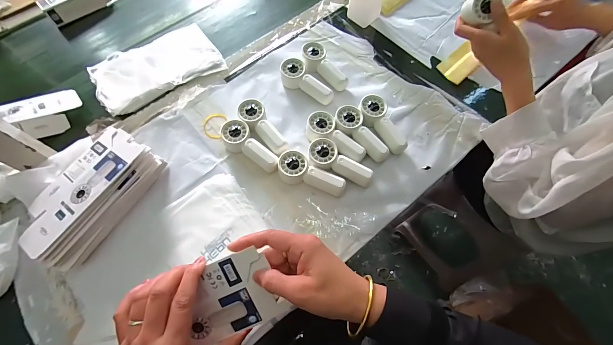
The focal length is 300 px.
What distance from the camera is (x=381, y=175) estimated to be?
1.611ft

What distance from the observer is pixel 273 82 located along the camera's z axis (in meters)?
0.571

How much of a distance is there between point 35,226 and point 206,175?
229 millimetres

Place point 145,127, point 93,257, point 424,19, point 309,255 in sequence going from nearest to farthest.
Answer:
point 309,255 → point 93,257 → point 145,127 → point 424,19

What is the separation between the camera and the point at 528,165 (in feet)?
1.409

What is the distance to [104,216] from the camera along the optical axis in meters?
0.425

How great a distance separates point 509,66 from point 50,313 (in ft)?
2.446

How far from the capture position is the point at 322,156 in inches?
18.69

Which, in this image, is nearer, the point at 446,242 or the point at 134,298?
the point at 134,298

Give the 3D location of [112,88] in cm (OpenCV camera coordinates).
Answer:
(-36.1, -15.6, 55.4)

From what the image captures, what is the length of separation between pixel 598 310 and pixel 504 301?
0.697 metres

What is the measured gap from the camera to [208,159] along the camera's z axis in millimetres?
507

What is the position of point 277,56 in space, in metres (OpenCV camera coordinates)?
(-0.059, -0.234, 0.599)

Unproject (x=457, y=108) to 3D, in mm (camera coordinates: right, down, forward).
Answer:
(276, -117, 544)

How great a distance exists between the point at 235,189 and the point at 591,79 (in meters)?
0.535

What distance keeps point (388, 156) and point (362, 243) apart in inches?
5.96

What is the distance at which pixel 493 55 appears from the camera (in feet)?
1.478

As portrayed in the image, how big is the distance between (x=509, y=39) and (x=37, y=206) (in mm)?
707

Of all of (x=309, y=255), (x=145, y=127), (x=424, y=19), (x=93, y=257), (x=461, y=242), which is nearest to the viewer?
(x=309, y=255)

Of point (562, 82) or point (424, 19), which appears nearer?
point (562, 82)

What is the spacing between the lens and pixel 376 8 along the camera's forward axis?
609 millimetres

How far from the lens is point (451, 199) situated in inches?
31.65
